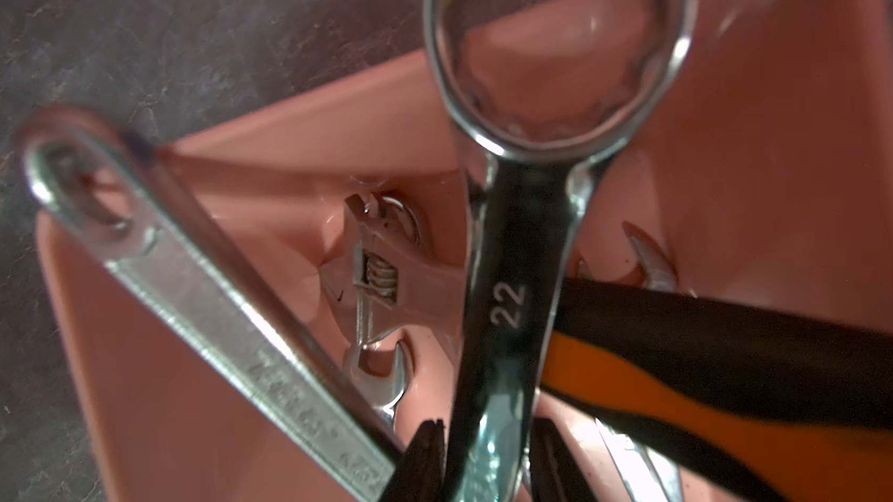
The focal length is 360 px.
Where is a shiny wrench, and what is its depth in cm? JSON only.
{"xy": [166, 250], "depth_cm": 6.7}
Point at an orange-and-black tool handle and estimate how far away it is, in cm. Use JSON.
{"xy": [840, 424], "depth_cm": 4.1}
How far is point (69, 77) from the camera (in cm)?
18.5
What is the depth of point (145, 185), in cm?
6.3
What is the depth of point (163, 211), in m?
0.07
